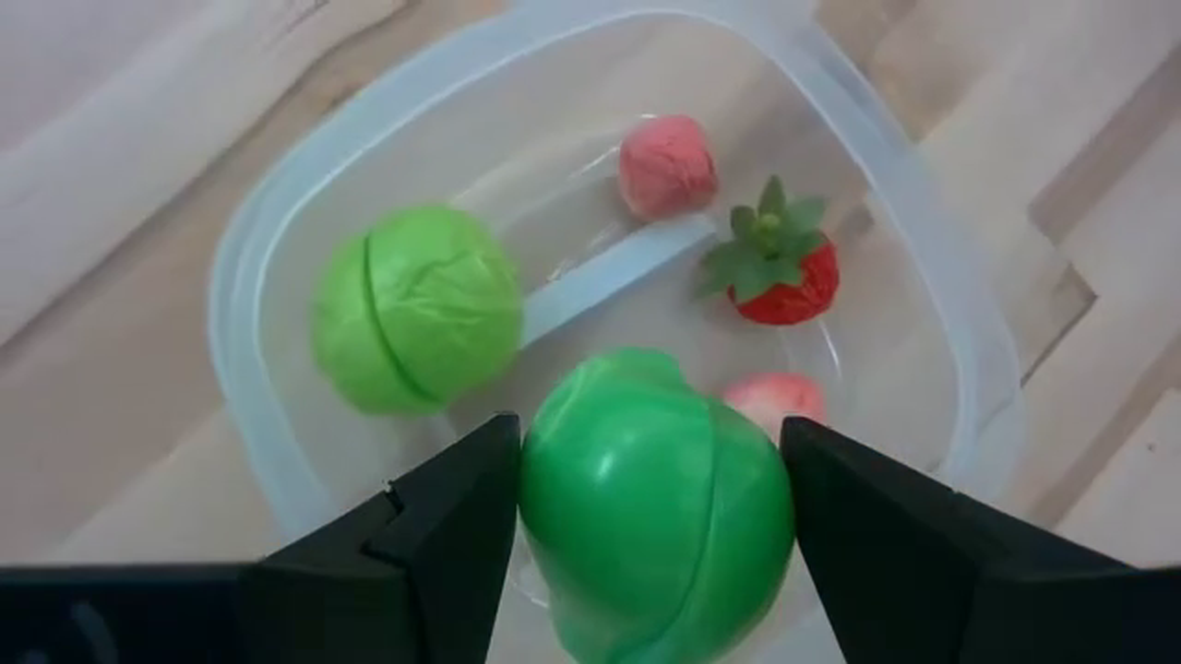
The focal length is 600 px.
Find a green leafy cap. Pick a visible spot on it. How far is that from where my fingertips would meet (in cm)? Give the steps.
Where the fingertips would meet: pixel (651, 442), depth ~ 11.0 cm
Green leafy cap: pixel (751, 264), depth ~ 16.4 cm
Forward = object depth - fingertip depth = 16.4 - 11.0 = 5.4 cm
Right of the fingertips ~ 3.3 cm
Down from the fingertips ~ -3.9 cm
Total distance = sqrt(forward**2 + right**2 + down**2) = sqrt(5.4**2 + 3.3**2 + (-3.9)**2) = 7.4 cm
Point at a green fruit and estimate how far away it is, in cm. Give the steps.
Location: (654, 476)
Edges: (521, 507), (790, 503)
Size in pixels = sqrt((790 - 521)**2 + (507 - 503)**2) = 269 px
Actual size ~ 4.1 cm
Depth = focal length * actual size / size in pixels = 600 * 4.1 / 269 = 9.1 cm
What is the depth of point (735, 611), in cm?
8.3
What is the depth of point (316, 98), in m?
0.17
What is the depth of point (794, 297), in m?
0.16
